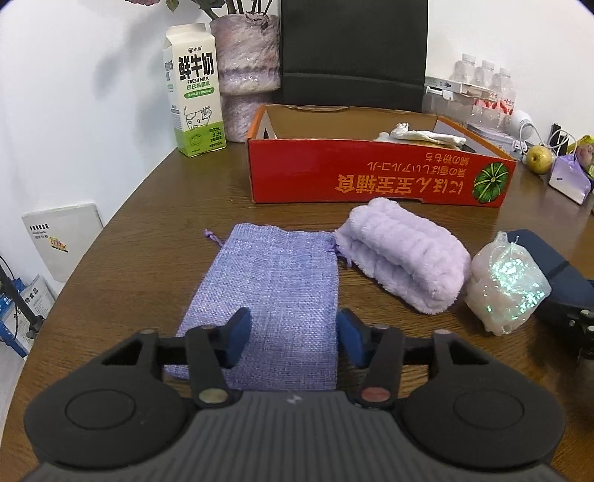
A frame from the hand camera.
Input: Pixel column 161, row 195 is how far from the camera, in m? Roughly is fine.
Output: 0.31 m
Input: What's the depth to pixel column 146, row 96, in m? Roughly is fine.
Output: 0.48 m
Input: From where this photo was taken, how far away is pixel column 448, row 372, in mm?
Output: 63 mm
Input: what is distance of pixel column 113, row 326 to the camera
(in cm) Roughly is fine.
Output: 16 cm
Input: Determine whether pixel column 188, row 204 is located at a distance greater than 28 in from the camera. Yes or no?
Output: no
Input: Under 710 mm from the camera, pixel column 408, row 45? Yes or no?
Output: yes
